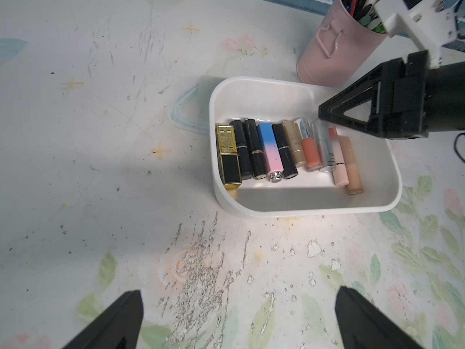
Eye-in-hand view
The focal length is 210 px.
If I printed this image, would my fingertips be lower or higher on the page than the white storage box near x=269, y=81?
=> Lower.
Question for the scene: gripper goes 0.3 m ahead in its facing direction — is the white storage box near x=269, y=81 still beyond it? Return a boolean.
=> False
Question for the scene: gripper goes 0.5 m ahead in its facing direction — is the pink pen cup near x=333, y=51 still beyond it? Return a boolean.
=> False
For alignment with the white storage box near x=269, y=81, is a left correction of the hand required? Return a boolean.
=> False
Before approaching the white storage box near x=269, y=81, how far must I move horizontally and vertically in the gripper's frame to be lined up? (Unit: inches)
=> Right by 1.6 in, then up by 2.4 in.
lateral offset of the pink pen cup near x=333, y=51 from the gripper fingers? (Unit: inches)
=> Right by 5.6 in.
